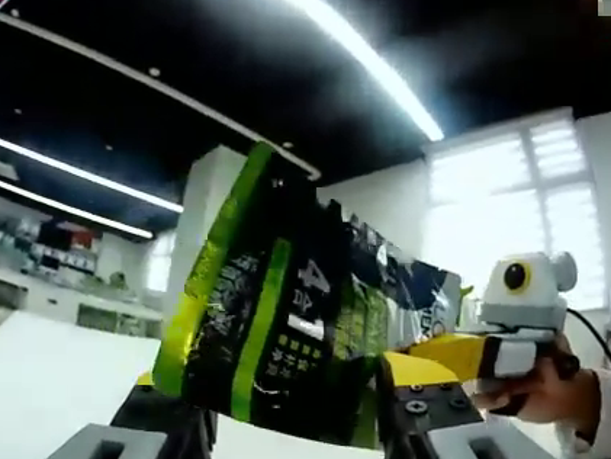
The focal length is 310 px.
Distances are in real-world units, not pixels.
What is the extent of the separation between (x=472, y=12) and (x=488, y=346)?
236.0cm

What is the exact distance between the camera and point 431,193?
2.818 metres

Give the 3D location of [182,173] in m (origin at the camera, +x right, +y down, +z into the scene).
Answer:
(-1.640, -0.738, 3.824)

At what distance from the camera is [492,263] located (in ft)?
7.346

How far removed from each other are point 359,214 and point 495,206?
1.486m

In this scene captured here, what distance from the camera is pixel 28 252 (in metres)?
3.220

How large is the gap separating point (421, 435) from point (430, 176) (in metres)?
3.121

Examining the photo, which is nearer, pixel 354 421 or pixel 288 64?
pixel 354 421

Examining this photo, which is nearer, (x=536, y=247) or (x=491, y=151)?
(x=536, y=247)

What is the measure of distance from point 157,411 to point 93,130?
391.4cm

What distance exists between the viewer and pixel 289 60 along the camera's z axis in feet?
7.020

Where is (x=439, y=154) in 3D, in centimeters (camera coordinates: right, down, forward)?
(136.5, -74.6, 286.3)

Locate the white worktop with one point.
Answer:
(2,403)

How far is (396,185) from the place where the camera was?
10.267 feet

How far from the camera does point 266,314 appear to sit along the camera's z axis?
9.2cm

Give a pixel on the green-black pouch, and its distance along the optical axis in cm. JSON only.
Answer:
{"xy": [292, 315], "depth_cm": 9.8}

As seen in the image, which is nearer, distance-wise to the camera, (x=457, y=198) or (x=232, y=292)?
(x=232, y=292)

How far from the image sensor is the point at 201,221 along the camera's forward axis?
9.483 ft

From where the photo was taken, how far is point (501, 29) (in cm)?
158.9
